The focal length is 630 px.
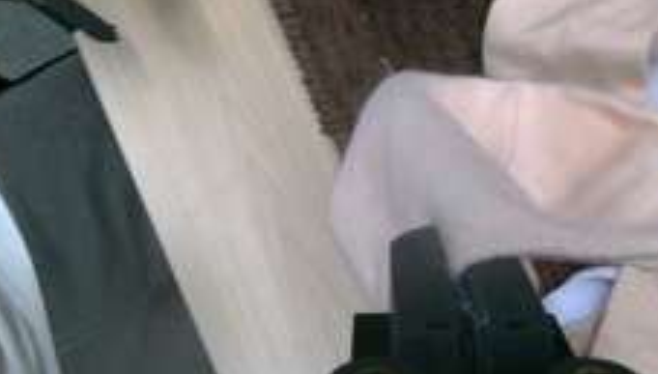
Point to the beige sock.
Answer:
(531,166)

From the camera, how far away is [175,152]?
1.224 ft

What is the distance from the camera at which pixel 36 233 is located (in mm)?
467

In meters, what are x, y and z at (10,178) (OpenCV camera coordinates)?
(-0.225, -0.005, 0.473)

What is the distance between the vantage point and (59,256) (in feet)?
1.53

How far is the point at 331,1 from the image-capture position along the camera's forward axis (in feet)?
0.93

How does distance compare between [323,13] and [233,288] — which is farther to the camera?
[233,288]

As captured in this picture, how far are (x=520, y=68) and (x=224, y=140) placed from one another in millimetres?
168

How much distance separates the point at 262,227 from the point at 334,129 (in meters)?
0.14

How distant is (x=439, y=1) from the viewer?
322 millimetres

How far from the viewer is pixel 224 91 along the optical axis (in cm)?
36.5

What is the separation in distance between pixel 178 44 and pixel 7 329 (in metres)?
0.23

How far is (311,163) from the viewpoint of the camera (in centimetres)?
34.5

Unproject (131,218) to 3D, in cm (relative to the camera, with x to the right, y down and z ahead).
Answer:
(-14.3, 2.4, 47.7)

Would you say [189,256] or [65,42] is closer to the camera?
[189,256]

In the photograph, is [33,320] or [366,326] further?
[33,320]

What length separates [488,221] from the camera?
119 mm

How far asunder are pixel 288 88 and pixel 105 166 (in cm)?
18.1
